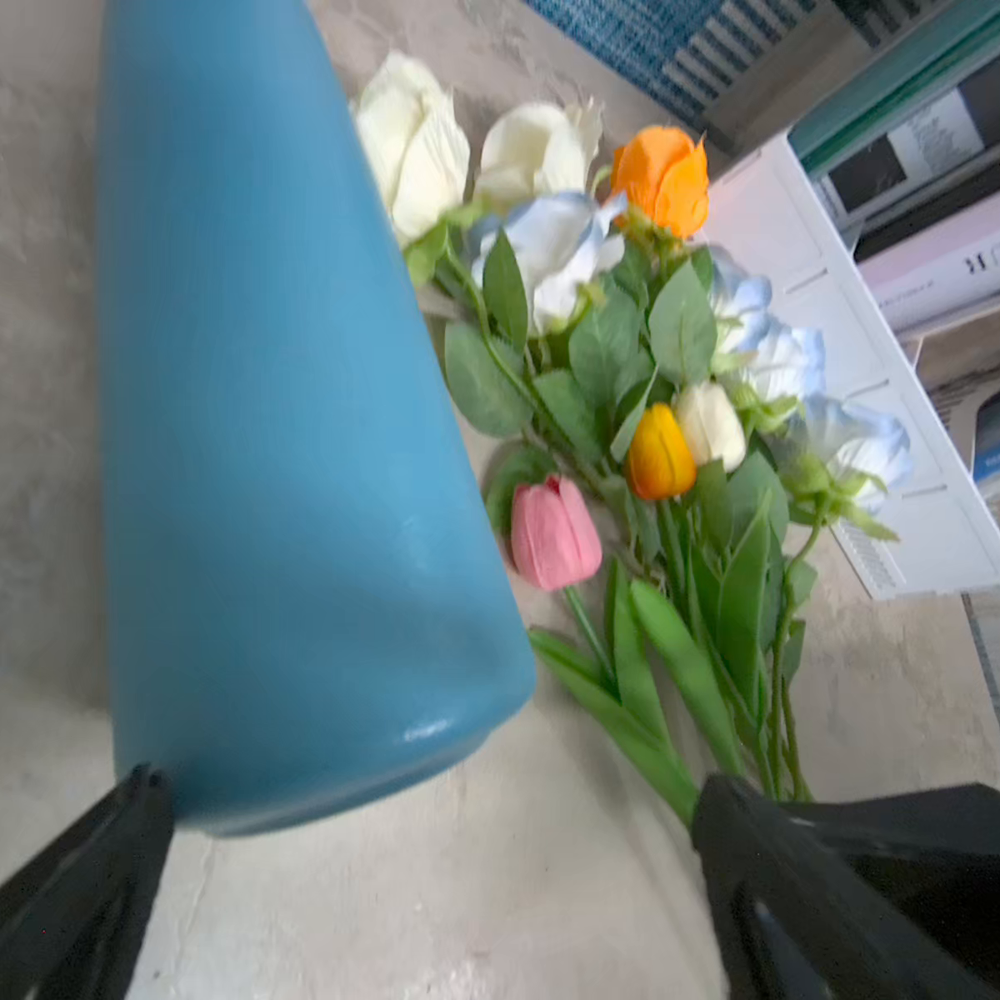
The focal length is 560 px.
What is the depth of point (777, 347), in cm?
34.2
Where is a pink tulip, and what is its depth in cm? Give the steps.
Pixel: (557, 550)
Edge pixels: (535, 485), (568, 585)
Apparent span = √((568 − 535)² + (585 − 485)²) = 105 px
True span ≈ 4.1 cm
Distance = focal length × true span ÷ apparent span = 560 × 4.1 ÷ 105 = 21.9 cm
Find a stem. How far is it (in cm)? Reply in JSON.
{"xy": [574, 598], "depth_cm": 24.6}
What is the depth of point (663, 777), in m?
0.234
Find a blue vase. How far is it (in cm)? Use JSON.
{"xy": [324, 657], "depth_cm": 9.7}
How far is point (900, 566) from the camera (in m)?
0.413
